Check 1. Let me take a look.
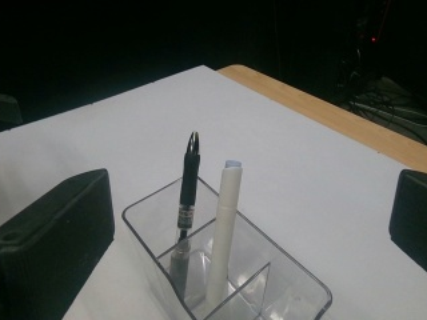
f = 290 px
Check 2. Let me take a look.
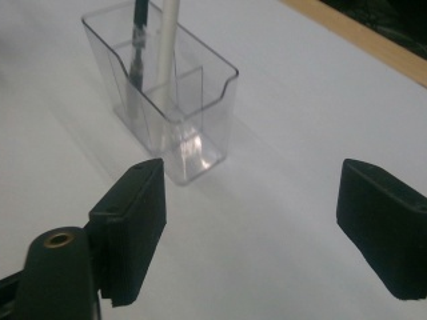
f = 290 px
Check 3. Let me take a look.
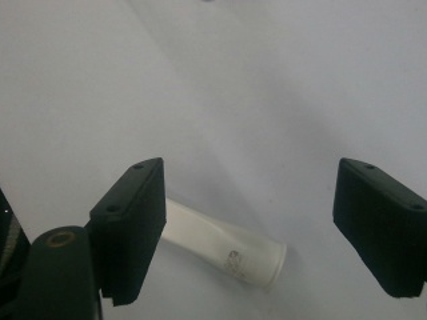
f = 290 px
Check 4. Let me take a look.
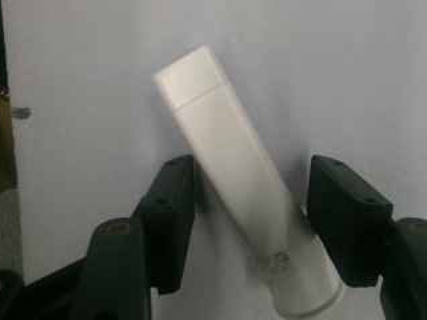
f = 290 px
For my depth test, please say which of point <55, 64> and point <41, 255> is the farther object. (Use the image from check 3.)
point <55, 64>
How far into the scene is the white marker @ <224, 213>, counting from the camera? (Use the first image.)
roughly 18.5 centimetres
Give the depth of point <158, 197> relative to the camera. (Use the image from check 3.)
roughly 9.3 centimetres
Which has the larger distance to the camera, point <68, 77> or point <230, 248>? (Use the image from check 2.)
point <68, 77>
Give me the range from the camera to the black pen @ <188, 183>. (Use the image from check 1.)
roughly 21.3 centimetres
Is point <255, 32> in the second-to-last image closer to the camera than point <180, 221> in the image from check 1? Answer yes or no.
yes
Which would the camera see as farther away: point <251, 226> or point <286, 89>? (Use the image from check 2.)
point <286, 89>
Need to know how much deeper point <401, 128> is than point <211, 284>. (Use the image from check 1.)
roughly 142.9 centimetres
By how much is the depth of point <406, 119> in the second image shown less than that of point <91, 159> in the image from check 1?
6.5 centimetres
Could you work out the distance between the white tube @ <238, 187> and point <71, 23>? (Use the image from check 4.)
roughly 7.6 centimetres
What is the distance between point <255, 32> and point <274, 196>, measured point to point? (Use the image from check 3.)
roughly 10.7 centimetres
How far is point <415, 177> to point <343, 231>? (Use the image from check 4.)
roughly 6.5 centimetres
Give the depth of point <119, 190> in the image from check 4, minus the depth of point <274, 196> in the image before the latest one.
-6.0 centimetres
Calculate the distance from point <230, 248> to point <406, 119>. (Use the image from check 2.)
roughly 26.3 centimetres
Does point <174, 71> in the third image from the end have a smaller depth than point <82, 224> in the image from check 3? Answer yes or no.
no
